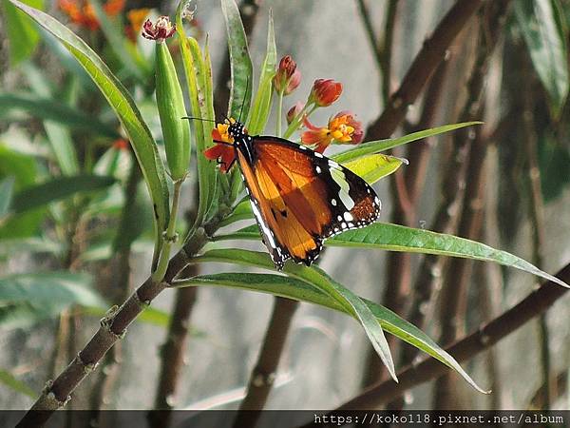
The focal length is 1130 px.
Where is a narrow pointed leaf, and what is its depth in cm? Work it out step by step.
Pixel: (414, 245)
Endpoints: (215, 237), (568, 285)
Apparent size = sqrt((568 - 215)^2 + (285 - 237)^2) = 356 px
True size ≈ 9.5 cm
Distance = focal length * true size / apparent size = 1130 * 9.5 / 356 = 30.2 cm
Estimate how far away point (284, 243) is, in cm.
29.9
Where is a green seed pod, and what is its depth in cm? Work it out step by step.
Pixel: (172, 113)
Endpoints: (161, 41), (180, 178)
Apparent size = sqrt((180 - 161)^2 + (178 - 41)^2) = 138 px
True size ≈ 3.8 cm
Distance = focal length * true size / apparent size = 1130 * 3.8 / 138 = 31.1 cm
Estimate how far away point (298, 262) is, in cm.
29.8
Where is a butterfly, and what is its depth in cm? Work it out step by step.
Pixel: (298, 195)
Endpoints: (215, 140), (348, 229)
Apparent size = sqrt((348 - 215)^2 + (229 - 140)^2) = 160 px
True size ≈ 4.2 cm
Distance = focal length * true size / apparent size = 1130 * 4.2 / 160 = 29.7 cm
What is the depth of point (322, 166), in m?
0.294
